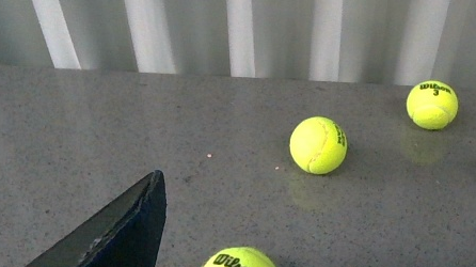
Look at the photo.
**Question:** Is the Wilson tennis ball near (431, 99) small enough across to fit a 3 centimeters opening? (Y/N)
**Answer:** N

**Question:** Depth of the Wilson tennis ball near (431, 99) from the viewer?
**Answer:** roughly 57.5 centimeters

